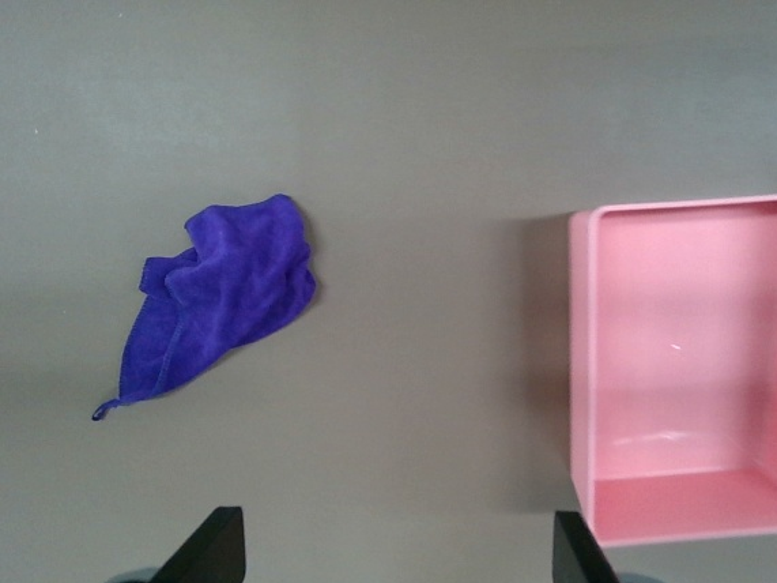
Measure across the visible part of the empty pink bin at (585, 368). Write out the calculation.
Actual span ≈ 33.0 cm
Opposite edges: (719, 200), (721, 536)
Span in the image = √((721 - 719)² + (536 - 200)²) = 336 px
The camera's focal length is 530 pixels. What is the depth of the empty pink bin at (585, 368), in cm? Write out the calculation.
Depth = focal length · actual span / span in the image = 530 · 33.0 / 336 = 52.1 cm
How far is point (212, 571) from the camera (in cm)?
12.8
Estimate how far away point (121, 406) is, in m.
0.562
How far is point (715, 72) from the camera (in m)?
0.491
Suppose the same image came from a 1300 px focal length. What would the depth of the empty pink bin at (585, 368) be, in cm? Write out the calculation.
Depth = focal length · actual span / span in the image = 1300 · 33.0 / 336 = 127.7 cm
